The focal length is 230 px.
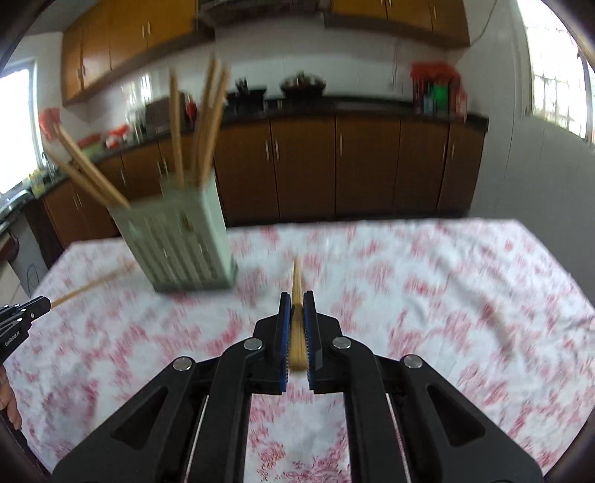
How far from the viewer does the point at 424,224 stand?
39.5 centimetres

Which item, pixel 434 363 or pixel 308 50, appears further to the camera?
pixel 308 50

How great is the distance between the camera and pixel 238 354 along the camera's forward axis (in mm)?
70

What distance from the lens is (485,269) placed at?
0.278 meters

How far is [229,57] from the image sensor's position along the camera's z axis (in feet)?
4.362

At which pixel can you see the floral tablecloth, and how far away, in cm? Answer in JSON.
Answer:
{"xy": [428, 282], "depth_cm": 27.6}

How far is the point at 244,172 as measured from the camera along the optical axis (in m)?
1.359

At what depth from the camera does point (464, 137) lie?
1158 millimetres

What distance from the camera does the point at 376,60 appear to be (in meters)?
1.336

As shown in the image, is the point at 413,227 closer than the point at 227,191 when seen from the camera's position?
Yes

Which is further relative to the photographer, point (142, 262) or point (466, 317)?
point (142, 262)

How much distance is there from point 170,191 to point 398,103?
6.399ft

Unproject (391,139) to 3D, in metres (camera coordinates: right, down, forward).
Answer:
(0.577, -0.627, 1.230)

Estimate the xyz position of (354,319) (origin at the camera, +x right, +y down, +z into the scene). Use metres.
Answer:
(0.065, 0.088, 0.243)

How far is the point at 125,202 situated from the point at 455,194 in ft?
6.160

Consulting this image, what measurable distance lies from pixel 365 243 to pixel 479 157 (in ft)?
5.426

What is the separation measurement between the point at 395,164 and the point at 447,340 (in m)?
1.356

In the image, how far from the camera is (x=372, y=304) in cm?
25.9
